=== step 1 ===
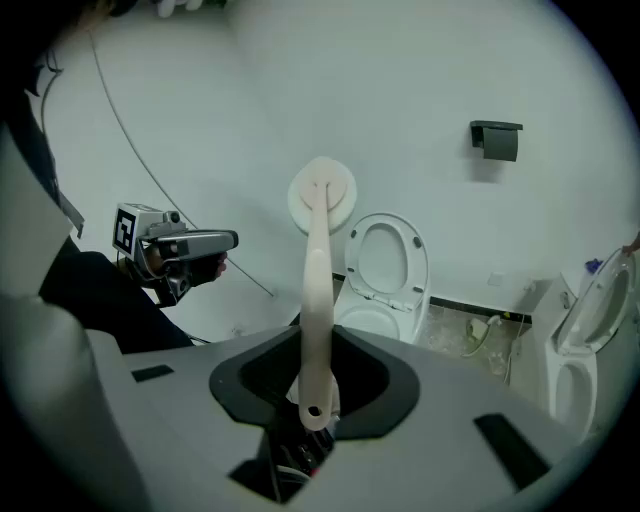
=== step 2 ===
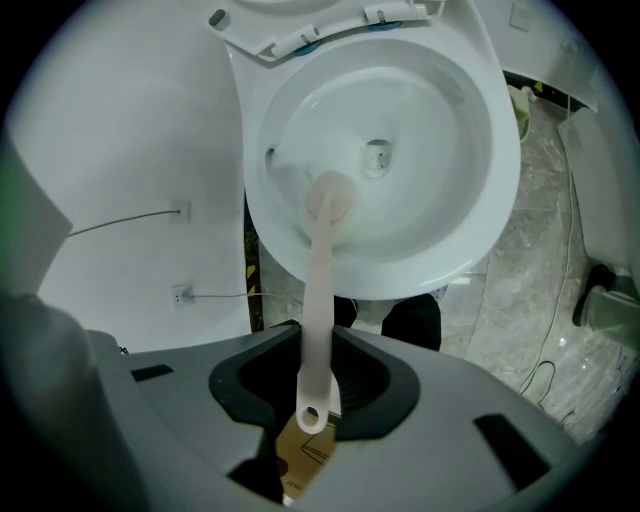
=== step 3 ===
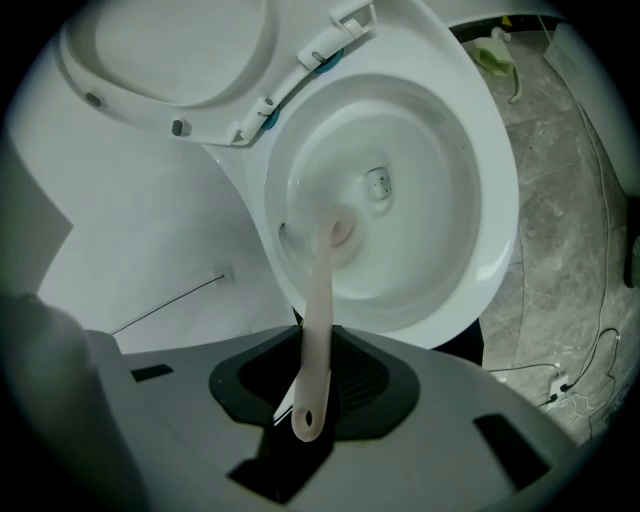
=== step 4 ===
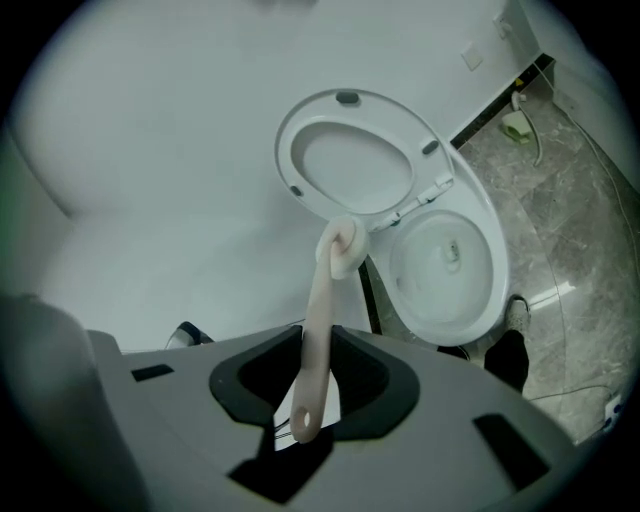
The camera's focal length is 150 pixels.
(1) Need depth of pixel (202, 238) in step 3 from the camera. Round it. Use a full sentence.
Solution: The estimated depth of pixel (202, 238) in step 3 from the camera is 60cm.
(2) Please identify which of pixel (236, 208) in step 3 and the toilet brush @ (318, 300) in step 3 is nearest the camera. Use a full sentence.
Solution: Between pixel (236, 208) in step 3 and the toilet brush @ (318, 300) in step 3, the lens is nearest to the toilet brush @ (318, 300) in step 3.
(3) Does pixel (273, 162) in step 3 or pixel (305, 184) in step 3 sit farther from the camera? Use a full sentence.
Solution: Comparing pixel (273, 162) in step 3 with pixel (305, 184) in step 3, the object at greater depth is pixel (305, 184) in step 3.
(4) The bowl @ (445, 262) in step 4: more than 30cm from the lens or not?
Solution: yep
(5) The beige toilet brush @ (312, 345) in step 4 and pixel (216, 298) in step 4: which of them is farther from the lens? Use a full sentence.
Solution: Of the beige toilet brush @ (312, 345) in step 4 and pixel (216, 298) in step 4, the one sitting further away is pixel (216, 298) in step 4.
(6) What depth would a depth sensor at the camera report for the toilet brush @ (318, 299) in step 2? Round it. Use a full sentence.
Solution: The z-distance from the camera to the toilet brush @ (318, 299) in step 2 is 12cm.
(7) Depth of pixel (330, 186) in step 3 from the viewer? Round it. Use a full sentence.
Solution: The depth of pixel (330, 186) in step 3 is 34cm.
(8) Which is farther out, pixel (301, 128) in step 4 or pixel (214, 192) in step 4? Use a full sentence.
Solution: Measured from the camera, the farther of pixel (301, 128) in step 4 and pixel (214, 192) in step 4 is pixel (214, 192) in step 4.
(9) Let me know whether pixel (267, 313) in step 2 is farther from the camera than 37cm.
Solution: yep
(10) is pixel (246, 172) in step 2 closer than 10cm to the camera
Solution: nope
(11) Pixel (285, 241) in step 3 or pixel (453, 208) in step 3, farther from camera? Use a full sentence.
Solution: Of pixel (285, 241) in step 3 and pixel (453, 208) in step 3, the camera is farther from pixel (285, 241) in step 3.
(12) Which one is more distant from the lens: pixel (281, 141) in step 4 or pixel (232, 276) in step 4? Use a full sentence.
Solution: As for pixel (281, 141) in step 4 and pixel (232, 276) in step 4, the farther away is pixel (232, 276) in step 4.
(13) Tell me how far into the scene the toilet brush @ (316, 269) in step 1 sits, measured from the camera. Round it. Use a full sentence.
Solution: From the lens, the toilet brush @ (316, 269) in step 1 is about 12cm away.
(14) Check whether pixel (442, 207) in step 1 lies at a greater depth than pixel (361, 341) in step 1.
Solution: yep
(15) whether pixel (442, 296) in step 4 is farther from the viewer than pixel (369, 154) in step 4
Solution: yep
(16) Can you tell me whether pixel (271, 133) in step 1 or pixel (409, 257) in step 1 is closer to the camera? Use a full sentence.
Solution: Looking at pixel (271, 133) in step 1 and pixel (409, 257) in step 1, what sits nearer the lens is pixel (409, 257) in step 1.
